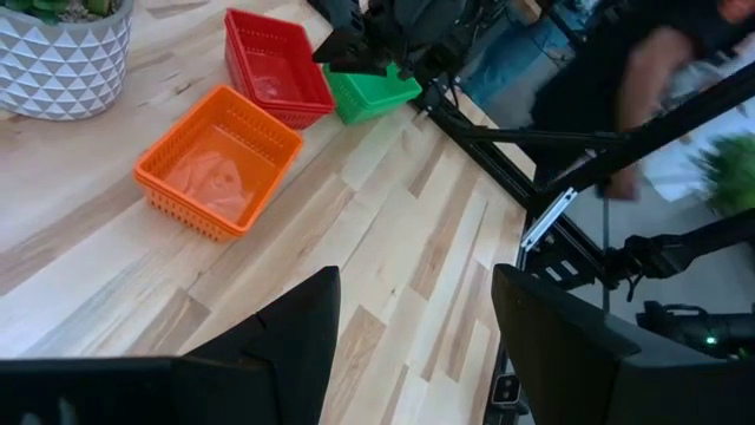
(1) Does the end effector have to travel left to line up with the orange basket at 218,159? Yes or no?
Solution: yes
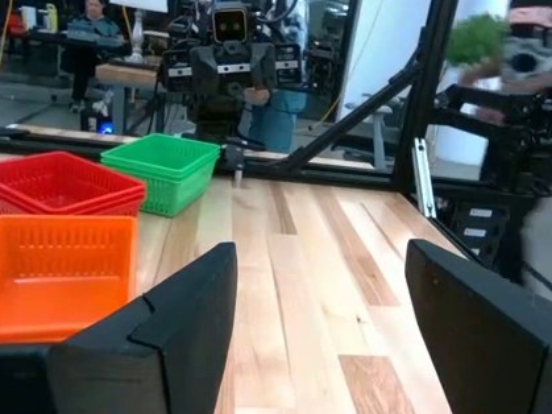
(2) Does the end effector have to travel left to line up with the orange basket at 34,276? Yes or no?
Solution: yes
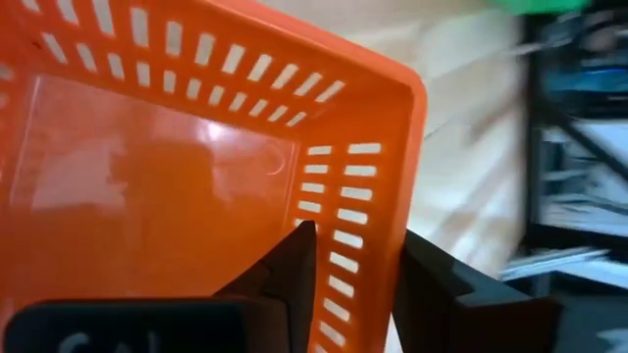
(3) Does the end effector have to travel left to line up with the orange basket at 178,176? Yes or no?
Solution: yes
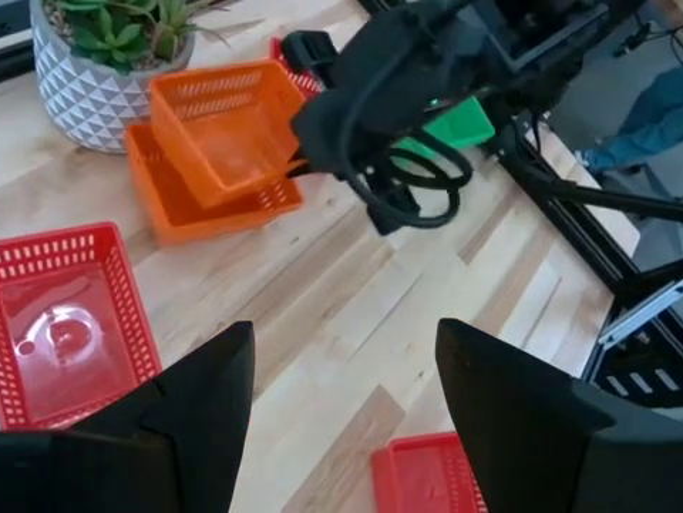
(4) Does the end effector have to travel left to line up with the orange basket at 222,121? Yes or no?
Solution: yes
